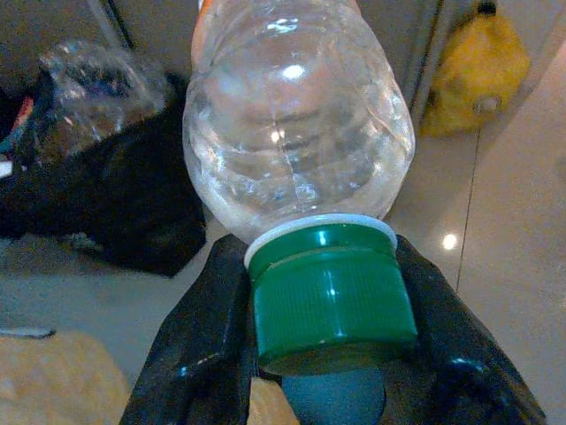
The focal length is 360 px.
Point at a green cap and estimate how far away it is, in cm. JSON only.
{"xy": [329, 296], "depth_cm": 5.8}
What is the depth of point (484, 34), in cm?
82.8
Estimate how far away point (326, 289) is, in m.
0.059
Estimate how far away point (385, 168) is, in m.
0.087
